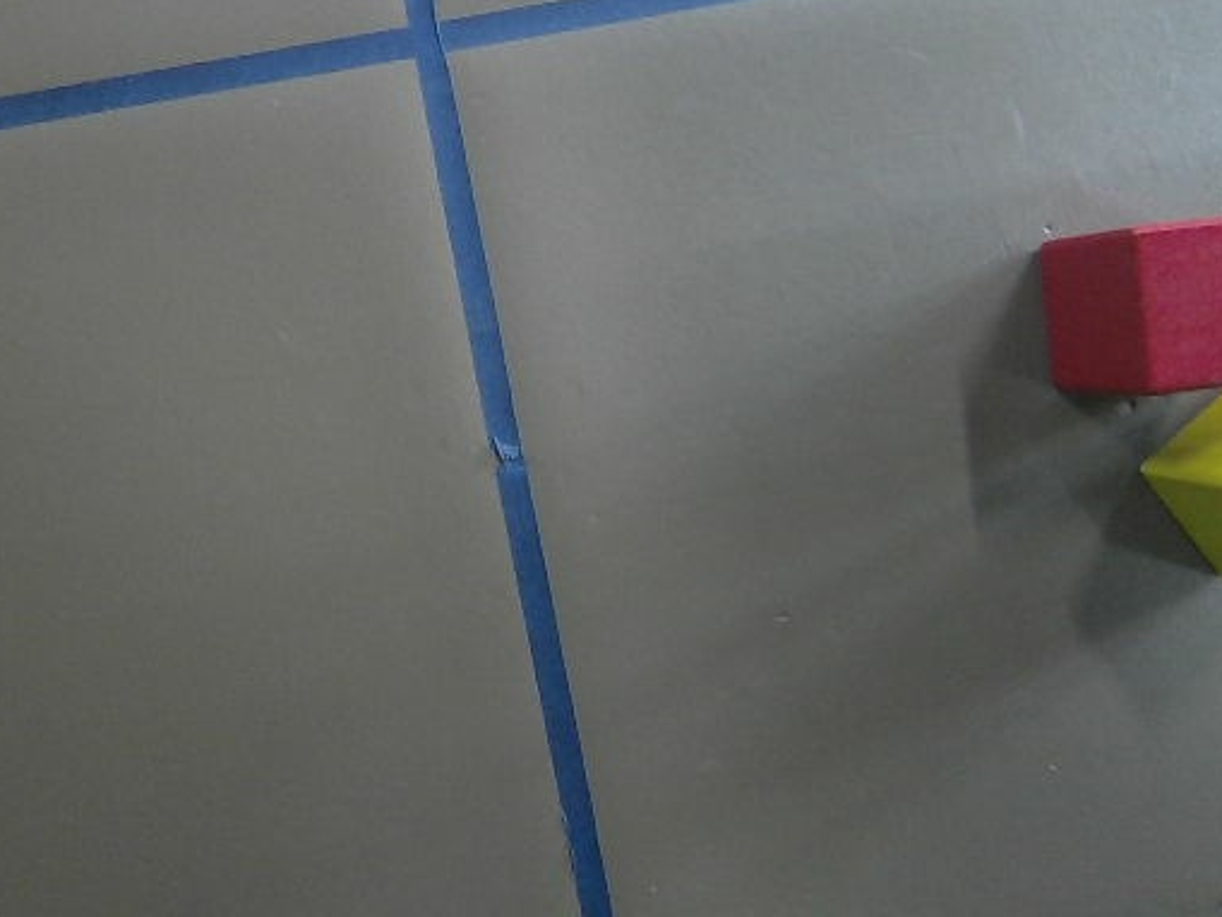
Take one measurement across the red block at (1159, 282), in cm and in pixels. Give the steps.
Physical size ≈ 4.7 cm
Opposite edges: (1154, 224), (1170, 389)
Size in pixels = √((1170 − 1154)² + (389 − 224)²) = 166 px
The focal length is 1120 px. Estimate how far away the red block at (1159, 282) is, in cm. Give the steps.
Depth = focal length × physical size ÷ size in pixels = 1120 × 4.7 ÷ 166 = 31.7 cm
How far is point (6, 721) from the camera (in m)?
0.339
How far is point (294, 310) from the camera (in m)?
0.347
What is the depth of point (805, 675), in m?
0.360
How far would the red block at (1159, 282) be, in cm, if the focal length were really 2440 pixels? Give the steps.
Depth = focal length × physical size ÷ size in pixels = 2440 × 4.7 ÷ 166 = 69.1 cm
